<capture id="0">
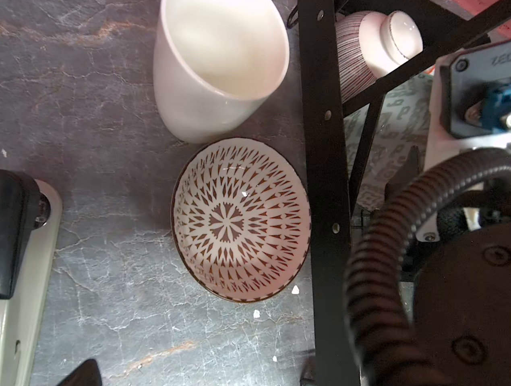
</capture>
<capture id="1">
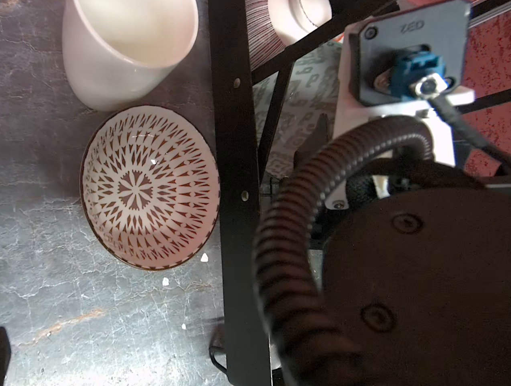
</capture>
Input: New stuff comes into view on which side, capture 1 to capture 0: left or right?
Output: Left
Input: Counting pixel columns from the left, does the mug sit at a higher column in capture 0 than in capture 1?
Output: Yes
